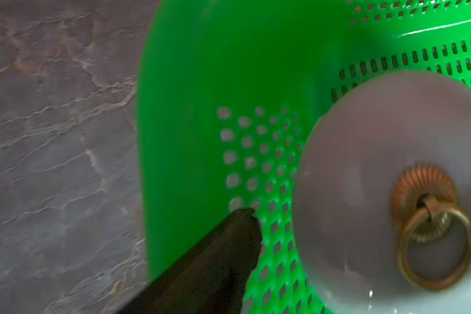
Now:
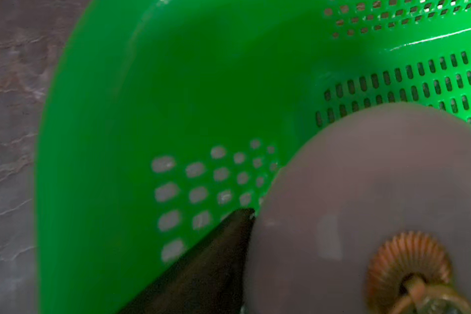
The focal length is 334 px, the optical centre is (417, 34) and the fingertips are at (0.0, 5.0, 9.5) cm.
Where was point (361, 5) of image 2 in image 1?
out of view
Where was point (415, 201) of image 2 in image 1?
[428, 142]
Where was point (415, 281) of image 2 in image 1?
[430, 198]
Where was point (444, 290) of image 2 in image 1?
[452, 206]
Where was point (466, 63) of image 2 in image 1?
[465, 51]
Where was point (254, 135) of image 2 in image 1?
[285, 101]
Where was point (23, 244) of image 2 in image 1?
[72, 195]
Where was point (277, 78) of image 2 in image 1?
[302, 55]
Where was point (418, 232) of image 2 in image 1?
[431, 164]
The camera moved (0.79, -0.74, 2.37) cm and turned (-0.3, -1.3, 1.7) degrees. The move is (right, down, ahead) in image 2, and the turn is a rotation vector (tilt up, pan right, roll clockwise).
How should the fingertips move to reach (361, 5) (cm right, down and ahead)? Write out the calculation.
In image 1: out of view, so can't triangulate
Depth by eye ≈ 14.8 cm
Right of the camera = (x - centre x) * depth / focal length = (361 - 417) * 14.8 / 334 = -2.5 cm
Down from the camera = (y - centre y) * depth / focal length = (5 - 34) * 14.8 / 334 = -1.3 cm
From the fingertips = (right, down, depth) - fingertips = (-2.5, -1.3, 14.8) - (0.0, 5.0, 9.5) = (-2.5, -6.3, 5.3) cm
Is that point where the fingertips would close? no
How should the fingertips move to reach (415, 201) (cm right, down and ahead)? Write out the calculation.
In image 1: (428, 142)
Lens distortion: small
With the camera's turn undone = (428, 142) rotated by (0.3, 1.3, -1.7) degrees = (439, 140)
Shift in y = 140 - 201 = -61 px
Pixels from centre = 140 - 34 = 106 px
Depth = (focal length * move down - pixels from centre * move ahead) / shift = (334 * (-0.74) - 106 * 2.37) / (-61) = (-247.16 - 251.22) / (-61) = -498.38 / (-61) = 8.2 cm
Right of the camera ≈ 0.0 cm
Down from the camera ≈ 3.8 cm
From the fingertips = (right, down, depth) - fingertips = (0.0, 3.8, 8.2) - (0.0, 5.0, 9.5) = (0.0, -1.2, -1.3) cm
Is that point where the fingertips would close? maybe
